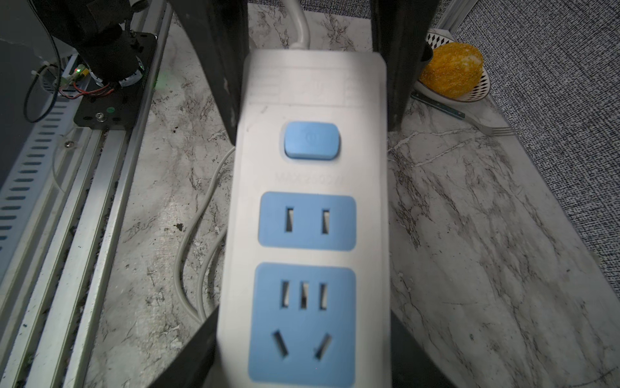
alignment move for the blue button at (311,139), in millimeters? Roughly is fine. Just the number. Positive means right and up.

(2, 68)

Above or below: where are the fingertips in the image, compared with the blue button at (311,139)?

below

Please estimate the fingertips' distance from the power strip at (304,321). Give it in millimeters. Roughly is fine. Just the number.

30

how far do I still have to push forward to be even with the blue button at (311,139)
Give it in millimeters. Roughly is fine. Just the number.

14

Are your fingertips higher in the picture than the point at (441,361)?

yes

